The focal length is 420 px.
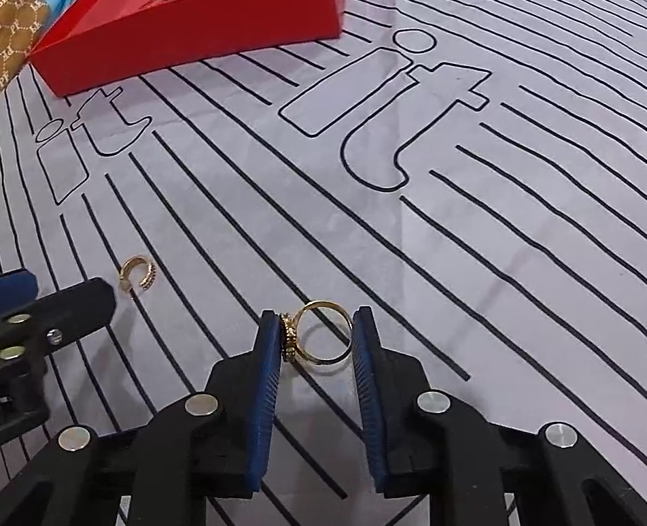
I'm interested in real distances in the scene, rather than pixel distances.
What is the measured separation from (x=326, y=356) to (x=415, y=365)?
0.051 metres

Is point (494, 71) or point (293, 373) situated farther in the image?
point (494, 71)

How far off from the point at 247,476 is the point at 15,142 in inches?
13.01

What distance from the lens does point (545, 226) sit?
148 mm

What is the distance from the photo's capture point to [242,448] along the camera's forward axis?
0.245 feet

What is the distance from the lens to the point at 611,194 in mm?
146

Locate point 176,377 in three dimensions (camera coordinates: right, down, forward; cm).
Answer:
(-5.6, 4.5, 15.2)

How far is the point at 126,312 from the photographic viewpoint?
17.0 cm

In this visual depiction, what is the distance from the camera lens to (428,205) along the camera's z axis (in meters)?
0.164

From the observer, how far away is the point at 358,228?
0.166 meters

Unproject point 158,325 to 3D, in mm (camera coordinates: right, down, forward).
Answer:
(-68, 27, 164)

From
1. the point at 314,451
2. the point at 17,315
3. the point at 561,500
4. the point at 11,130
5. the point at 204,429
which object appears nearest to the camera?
the point at 561,500

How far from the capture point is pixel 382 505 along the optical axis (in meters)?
0.117

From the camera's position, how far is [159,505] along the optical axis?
0.056 m

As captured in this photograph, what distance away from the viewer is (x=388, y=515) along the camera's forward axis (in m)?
0.115

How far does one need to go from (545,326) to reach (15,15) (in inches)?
21.93

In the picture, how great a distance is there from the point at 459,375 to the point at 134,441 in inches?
3.96

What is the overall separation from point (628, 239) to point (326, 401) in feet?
0.432

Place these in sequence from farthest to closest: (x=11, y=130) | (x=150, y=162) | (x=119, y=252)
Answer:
(x=11, y=130), (x=150, y=162), (x=119, y=252)

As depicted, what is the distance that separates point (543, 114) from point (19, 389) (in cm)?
22.5

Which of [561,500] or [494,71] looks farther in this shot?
[494,71]

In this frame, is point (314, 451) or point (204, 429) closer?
point (204, 429)

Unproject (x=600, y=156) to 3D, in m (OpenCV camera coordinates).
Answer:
(0.124, -0.044, 0.155)
